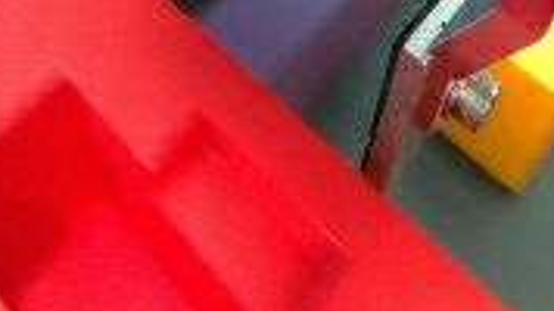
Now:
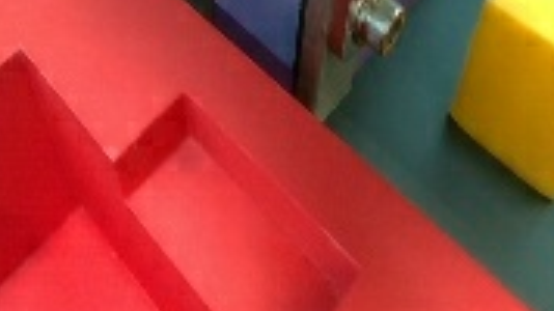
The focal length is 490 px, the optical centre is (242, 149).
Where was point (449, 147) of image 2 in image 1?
[428, 146]
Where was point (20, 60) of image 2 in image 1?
[65, 84]
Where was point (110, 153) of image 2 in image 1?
[142, 161]
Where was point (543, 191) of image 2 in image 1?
[509, 186]
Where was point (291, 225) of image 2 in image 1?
[290, 220]
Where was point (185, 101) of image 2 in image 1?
[201, 115]
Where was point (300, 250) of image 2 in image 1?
[297, 240]
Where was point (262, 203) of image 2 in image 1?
[267, 202]
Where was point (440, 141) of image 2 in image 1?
[420, 140]
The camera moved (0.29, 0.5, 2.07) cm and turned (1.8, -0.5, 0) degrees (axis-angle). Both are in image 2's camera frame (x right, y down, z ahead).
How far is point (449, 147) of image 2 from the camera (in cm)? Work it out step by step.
In image 1: (428, 146)
Lens distortion: small
Without the rotation = (428, 146) rotated by (-1.8, 0.5, 0) degrees = (433, 161)
Parallax in x = 433 - 449 = -16 px
Pixels from centre = 433 - 242 = 191 px
Depth = (focal length * move right - pixels from centre * move ahead) / parallax = (490 * 0.29 - 191 * 2.07) / (-16) = (142.1 - 395.37) / (-16) = -253.27 / (-16) = 15.8 cm
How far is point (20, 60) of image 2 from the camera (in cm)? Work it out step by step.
In image 1: (65, 84)
Lens distortion: small, but non-square pixels can throw off triangulation
Estimated depth ≈ 10.1 cm
